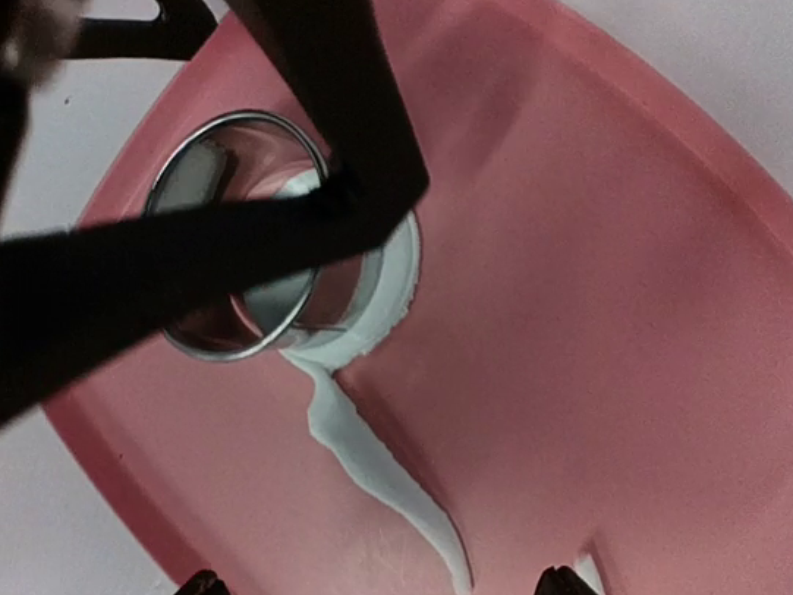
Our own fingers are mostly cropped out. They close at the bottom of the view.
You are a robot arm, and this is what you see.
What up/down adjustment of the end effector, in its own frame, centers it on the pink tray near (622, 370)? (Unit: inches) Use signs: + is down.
-0.9
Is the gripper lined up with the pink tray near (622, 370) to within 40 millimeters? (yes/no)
no
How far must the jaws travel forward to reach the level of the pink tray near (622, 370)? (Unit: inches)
2.0
